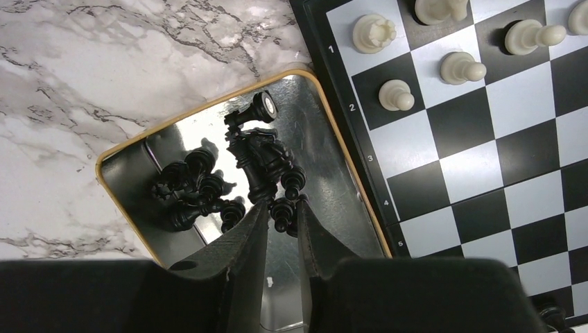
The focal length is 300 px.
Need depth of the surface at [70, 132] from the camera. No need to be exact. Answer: 19 cm.
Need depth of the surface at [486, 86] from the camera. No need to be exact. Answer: 16 cm.
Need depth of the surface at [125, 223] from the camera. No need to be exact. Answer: 21 cm.
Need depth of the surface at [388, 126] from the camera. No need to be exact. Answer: 16 cm.
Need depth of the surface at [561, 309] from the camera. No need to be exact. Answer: 21 cm.
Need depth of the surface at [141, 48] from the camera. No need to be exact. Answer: 17 cm.
